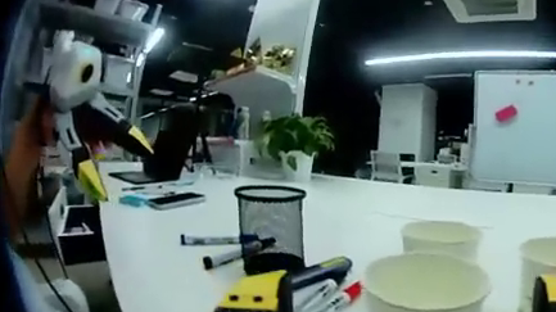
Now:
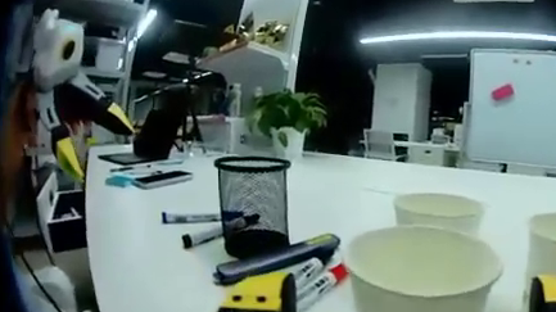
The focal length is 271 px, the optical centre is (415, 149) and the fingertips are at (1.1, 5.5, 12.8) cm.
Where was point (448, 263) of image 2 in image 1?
[447, 284]
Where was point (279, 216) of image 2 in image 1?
[294, 240]
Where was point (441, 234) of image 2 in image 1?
[441, 260]
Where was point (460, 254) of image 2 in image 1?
[457, 276]
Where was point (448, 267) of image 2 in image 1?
[448, 287]
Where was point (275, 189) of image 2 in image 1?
[291, 216]
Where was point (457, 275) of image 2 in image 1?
[455, 292]
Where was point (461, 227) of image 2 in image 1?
[460, 253]
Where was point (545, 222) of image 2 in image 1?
[536, 247]
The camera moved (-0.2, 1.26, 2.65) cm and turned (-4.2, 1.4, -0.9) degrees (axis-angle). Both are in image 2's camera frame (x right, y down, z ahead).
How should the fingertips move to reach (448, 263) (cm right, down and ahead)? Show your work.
Same point in image 1: (447, 284)
Lens distortion: too large to triangulate
Depth ≈ 13.9 cm
Right of the camera ≈ 1.8 cm
Down from the camera ≈ 6.3 cm
Offset = (right, down, depth) - fingertips = (1.8, 6.3, 13.9) - (1.1, 5.5, 12.8) = (0.7, 0.8, 1.1) cm
Is that point where the fingertips would close? maybe
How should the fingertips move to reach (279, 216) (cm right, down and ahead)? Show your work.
Same point in image 1: (294, 240)
Lens distortion: too large to triangulate
Depth ≈ 25.0 cm
Right of the camera ≈ -14.1 cm
Down from the camera ≈ 7.0 cm
Offset = (right, down, depth) - fingertips = (-14.1, 7.0, 25.0) - (1.1, 5.5, 12.8) = (-15.2, 1.5, 12.2) cm
Is that point where the fingertips would close? no
